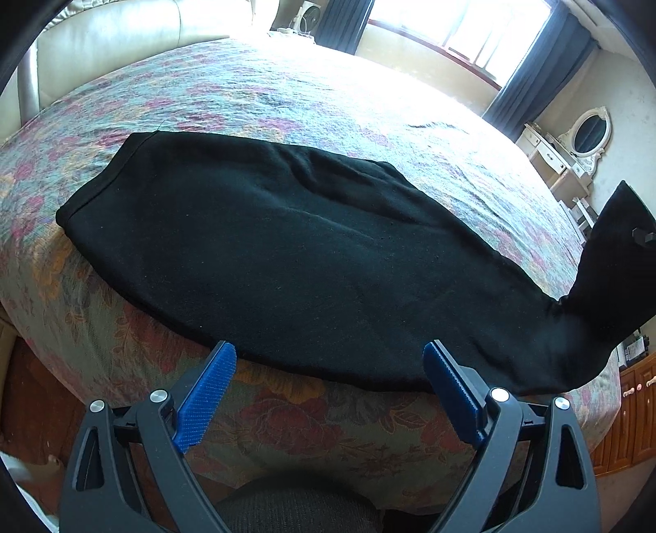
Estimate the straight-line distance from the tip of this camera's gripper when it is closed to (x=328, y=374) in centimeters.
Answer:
2.1

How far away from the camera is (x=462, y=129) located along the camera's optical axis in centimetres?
68.5

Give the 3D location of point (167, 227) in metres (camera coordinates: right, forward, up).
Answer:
(-0.109, 0.141, 0.032)

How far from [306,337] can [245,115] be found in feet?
1.152

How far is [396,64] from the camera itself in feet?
6.727

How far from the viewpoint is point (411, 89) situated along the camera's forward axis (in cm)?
82.3

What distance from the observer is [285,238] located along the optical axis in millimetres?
167

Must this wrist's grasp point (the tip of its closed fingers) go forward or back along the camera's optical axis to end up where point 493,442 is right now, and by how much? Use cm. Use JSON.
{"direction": "back", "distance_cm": 8.6}

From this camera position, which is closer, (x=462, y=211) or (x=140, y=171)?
(x=140, y=171)

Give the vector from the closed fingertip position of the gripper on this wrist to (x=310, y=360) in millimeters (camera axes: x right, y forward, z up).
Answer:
(-10, 0, -12)

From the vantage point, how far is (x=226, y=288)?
134mm

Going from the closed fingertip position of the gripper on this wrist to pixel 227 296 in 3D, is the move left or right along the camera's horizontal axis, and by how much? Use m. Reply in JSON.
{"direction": "left", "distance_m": 0.056}

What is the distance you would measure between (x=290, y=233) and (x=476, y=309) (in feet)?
0.569

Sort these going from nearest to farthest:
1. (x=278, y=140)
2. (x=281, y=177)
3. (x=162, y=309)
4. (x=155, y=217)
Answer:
(x=162, y=309) → (x=155, y=217) → (x=281, y=177) → (x=278, y=140)

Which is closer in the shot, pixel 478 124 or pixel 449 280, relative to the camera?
pixel 449 280

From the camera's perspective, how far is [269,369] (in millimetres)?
144

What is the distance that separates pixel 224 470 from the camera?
12.8 centimetres

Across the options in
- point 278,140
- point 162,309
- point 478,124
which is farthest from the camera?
point 478,124

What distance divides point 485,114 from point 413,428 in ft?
10.693

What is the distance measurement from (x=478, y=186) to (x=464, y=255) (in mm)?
294

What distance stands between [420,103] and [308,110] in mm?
558

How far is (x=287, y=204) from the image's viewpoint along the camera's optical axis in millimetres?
188

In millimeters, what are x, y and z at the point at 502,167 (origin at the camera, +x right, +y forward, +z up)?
(573, 628, 355)

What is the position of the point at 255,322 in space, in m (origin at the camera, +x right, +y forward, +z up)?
(-0.040, 0.131, -0.026)

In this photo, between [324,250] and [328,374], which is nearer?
[328,374]

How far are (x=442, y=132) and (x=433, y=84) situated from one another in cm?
259.0

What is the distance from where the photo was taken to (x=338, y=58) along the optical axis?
0.821 metres
